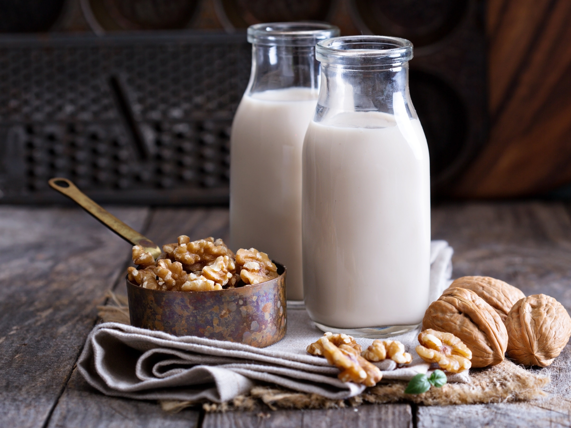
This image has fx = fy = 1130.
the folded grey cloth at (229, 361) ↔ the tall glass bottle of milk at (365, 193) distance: 11.6 cm
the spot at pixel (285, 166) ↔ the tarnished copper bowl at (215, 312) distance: 10.6 cm
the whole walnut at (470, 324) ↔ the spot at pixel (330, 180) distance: 11.0 cm
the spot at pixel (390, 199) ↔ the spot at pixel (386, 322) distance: 7.3 cm
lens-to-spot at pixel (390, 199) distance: 62.4 cm
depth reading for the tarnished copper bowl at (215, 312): 60.6 cm
